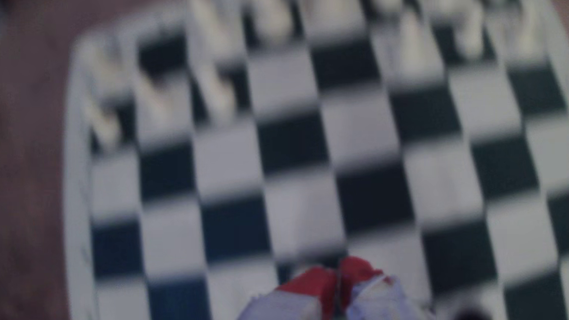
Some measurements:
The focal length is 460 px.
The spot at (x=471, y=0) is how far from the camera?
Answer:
~0.239 m
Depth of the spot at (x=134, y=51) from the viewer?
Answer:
~0.267 m
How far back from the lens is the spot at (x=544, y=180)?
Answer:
~0.203 m
